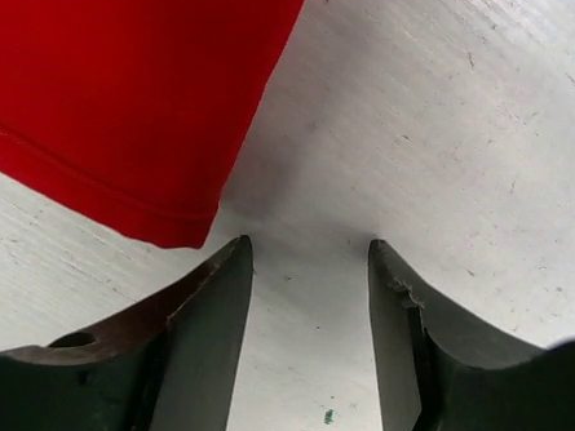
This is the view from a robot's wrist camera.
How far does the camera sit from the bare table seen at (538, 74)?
approx. 117 mm
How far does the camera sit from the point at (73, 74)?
approx. 111 mm
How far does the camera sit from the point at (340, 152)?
approx. 133 mm
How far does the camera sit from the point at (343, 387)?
approx. 178 mm
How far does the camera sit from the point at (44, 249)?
approx. 156 mm
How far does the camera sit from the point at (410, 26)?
approx. 115 mm
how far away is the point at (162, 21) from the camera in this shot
approx. 104 mm
